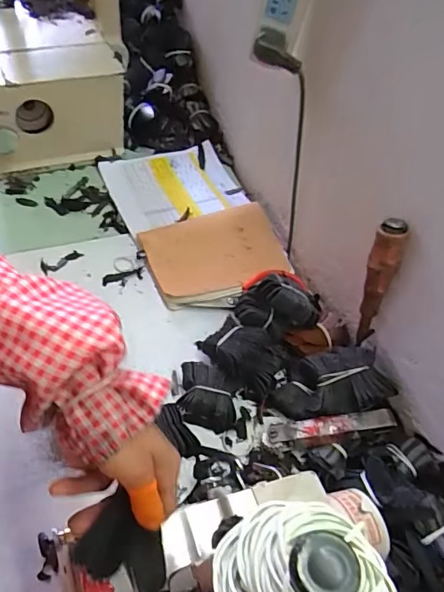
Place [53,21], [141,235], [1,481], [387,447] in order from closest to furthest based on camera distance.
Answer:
[1,481]
[387,447]
[141,235]
[53,21]

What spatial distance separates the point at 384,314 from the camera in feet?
1.901

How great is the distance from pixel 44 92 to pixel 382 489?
27.55 inches

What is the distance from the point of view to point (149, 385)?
310mm

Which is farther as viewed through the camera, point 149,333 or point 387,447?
point 149,333

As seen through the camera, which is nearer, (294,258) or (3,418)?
(3,418)

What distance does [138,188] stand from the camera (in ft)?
2.593

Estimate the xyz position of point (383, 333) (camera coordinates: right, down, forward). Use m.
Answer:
(0.195, 0.049, 0.589)

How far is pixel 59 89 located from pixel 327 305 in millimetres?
514

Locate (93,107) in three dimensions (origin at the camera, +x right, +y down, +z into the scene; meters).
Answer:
(-0.209, -0.298, 0.756)

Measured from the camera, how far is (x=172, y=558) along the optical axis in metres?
0.343

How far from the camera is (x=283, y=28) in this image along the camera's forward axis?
2.023 feet

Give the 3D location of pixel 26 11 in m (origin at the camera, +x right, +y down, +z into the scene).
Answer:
(-0.324, -0.462, 0.782)

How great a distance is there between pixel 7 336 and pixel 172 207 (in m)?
0.520

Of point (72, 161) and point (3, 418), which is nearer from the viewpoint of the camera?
point (3, 418)

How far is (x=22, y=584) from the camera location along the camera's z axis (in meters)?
0.413

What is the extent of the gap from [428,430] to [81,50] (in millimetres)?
733

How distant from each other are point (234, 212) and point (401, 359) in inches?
13.31

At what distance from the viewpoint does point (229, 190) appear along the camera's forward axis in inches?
32.46

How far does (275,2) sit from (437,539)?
617mm

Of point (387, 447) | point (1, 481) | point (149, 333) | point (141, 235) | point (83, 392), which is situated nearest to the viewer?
point (83, 392)

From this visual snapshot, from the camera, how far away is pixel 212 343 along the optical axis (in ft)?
1.927

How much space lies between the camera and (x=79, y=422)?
0.292 metres
